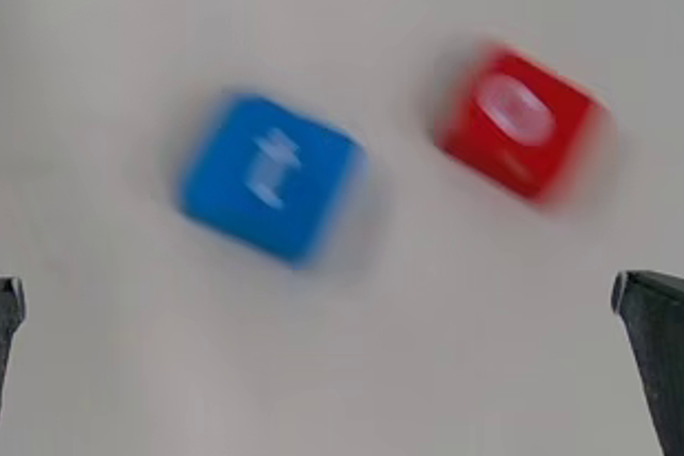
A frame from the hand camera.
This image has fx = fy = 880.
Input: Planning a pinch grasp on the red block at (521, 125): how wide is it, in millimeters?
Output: Just about 32 millimeters.
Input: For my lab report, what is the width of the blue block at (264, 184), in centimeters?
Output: roughly 3.2 centimeters
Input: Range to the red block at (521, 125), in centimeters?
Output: 20.6 centimeters, roughly.
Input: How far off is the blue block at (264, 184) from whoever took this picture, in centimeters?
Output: Close to 19.1 centimeters.
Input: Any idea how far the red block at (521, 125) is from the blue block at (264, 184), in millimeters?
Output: Close to 64 millimeters.
